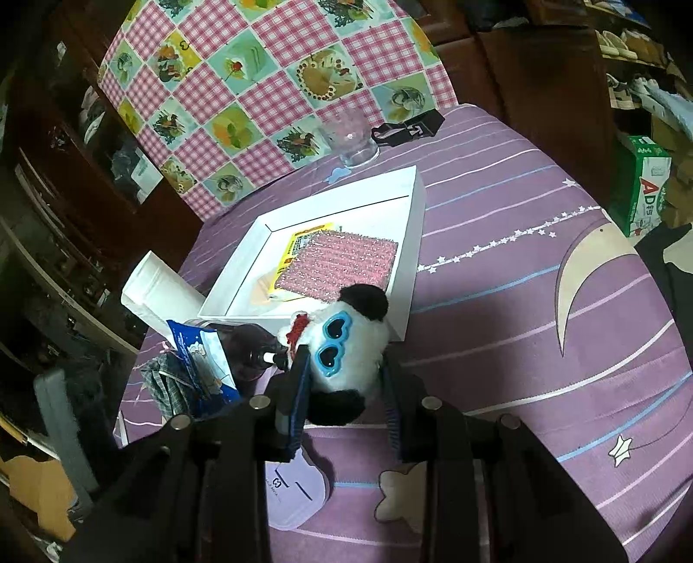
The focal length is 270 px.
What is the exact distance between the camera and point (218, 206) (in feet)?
2.294

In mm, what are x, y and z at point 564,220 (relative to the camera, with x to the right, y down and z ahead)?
(198, -58, 172)

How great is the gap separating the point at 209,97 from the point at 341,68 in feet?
0.957

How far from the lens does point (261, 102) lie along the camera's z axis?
17.61 inches

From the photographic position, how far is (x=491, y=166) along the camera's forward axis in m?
0.264

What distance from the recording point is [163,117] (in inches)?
17.52

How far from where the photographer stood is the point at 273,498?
0.137 m

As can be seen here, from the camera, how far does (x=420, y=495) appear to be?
0.386ft

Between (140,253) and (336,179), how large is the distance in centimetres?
97.1

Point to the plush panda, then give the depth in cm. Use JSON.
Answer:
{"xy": [347, 347], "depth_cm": 10.5}

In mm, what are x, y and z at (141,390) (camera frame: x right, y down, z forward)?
(-390, 203, 376)

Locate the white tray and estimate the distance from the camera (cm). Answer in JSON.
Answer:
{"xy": [416, 225], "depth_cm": 24.1}

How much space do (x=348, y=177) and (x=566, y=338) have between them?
1.324 ft

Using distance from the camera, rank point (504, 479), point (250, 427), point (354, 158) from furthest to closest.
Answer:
point (354, 158) > point (250, 427) > point (504, 479)

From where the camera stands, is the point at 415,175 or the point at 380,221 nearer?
the point at 415,175

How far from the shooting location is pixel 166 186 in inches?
25.77

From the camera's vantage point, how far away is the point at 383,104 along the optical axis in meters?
0.463

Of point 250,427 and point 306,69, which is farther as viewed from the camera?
point 306,69

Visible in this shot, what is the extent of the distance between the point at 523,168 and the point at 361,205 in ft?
0.704
